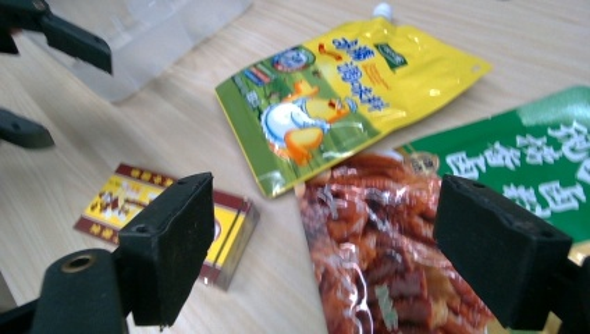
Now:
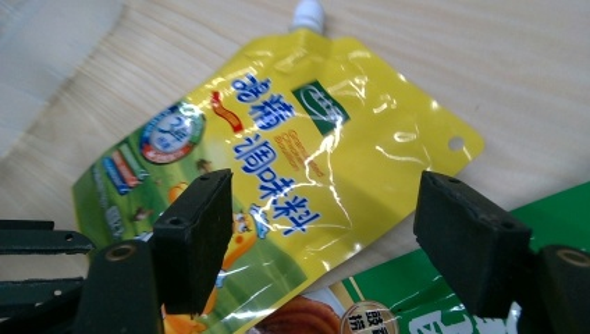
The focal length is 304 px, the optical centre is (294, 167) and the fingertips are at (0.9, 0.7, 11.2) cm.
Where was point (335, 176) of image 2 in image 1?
[398, 88]
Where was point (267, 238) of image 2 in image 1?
[357, 113]
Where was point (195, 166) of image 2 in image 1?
[311, 74]
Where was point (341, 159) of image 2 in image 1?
[402, 81]
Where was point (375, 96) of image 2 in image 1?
[424, 53]
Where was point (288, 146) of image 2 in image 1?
[370, 72]
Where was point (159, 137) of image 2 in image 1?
[285, 60]
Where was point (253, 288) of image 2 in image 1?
[346, 138]
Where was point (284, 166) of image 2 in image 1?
[367, 81]
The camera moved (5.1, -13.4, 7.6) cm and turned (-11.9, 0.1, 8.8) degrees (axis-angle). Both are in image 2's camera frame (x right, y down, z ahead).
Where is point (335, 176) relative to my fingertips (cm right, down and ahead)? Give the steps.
In image 1: (398, 88)
Lens distortion: small
Without the rotation = (398, 88) rotated by (11.9, -0.1, -8.8) degrees = (387, -1)
Parallax in y = -1 - 176 = -177 px
Pixels from centre = -1 - 167 = -168 px
Depth = (focal length * move down - pixels from centre * move ahead) / parallax = (304 * (-13.4) - (-168) * 7.6) / (-177) = (-4073.6 - (-1276.8)) / (-177) = -2796.8 / (-177) = 15.8 cm
Right of the camera = (x - centre x) * depth / focal length = (335 - 294) * 15.8 / 304 = 2.1 cm
Down from the camera = (y - centre y) * depth / focal length = (176 - 167) * 15.8 / 304 = 0.5 cm
From the fingertips = (right, down, depth) - fingertips = (2.1, 0.5, 15.8) - (0.9, 0.7, 11.2) = (1.2, -0.2, 4.6) cm
Between the fingers? no
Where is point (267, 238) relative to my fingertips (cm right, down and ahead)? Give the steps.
In image 1: (357, 113)
Lens distortion: small
Without the rotation = (357, 113) rotated by (11.9, -0.1, -8.8) degrees = (346, 35)
Parallax in y = 35 - 238 = -203 px
Pixels from centre = 35 - 167 = -132 px
Depth = (focal length * move down - pixels from centre * move ahead) / parallax = (304 * (-13.4) - (-132) * 7.6) / (-203) = (-4073.6 - (-1003.2)) / (-203) = -3070.4 / (-203) = 15.1 cm
Right of the camera = (x - centre x) * depth / focal length = (267 - 294) * 15.1 / 304 = -1.3 cm
Down from the camera = (y - centre y) * depth / focal length = (238 - 167) * 15.1 / 304 = 3.5 cm
From the fingertips = (right, down, depth) - fingertips = (-1.3, 3.5, 15.1) - (0.9, 0.7, 11.2) = (-2.2, 2.8, 3.9) cm
Between the fingers? no
